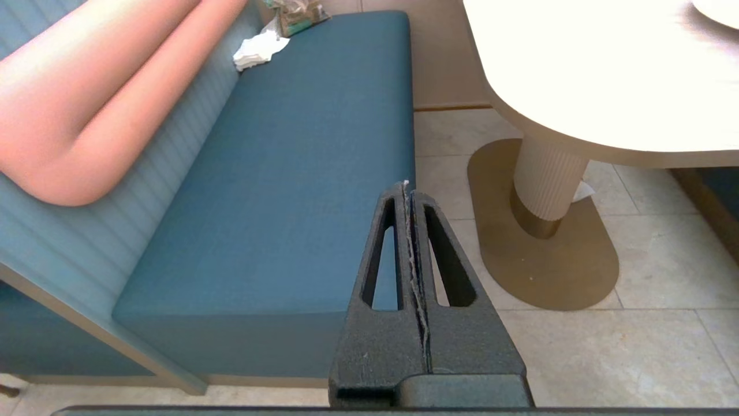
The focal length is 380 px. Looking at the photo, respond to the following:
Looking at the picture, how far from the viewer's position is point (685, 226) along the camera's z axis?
1198mm

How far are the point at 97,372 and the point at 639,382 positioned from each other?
129.1 centimetres

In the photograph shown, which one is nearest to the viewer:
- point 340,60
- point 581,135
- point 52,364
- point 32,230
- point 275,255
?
point 581,135

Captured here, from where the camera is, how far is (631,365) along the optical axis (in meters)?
0.94

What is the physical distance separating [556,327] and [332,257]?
0.74 meters

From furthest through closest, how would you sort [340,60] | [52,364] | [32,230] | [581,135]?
[340,60], [52,364], [32,230], [581,135]

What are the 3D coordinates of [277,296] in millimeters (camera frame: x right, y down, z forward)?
(-140, 126, 567)

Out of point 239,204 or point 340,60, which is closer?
point 239,204

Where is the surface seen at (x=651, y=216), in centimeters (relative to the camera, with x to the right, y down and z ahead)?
(92.7, 1.4, 123.4)

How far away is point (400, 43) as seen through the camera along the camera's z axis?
1.12 metres

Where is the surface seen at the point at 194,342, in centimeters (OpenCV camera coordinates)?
(-31.0, 23.0, 66.4)

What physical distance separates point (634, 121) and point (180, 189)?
0.77 meters

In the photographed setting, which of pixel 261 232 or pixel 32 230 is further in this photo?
pixel 261 232

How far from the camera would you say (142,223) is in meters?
0.67

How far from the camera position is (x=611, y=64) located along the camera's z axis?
17.15 inches

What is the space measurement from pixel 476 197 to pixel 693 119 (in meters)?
0.98

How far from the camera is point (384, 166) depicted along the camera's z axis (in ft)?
2.42

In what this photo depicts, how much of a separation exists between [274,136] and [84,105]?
0.38 metres

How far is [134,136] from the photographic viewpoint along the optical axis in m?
0.60

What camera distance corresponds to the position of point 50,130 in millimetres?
472

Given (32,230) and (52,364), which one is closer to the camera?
(32,230)

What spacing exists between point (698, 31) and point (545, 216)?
2.309 feet

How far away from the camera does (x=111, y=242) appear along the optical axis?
1.967ft
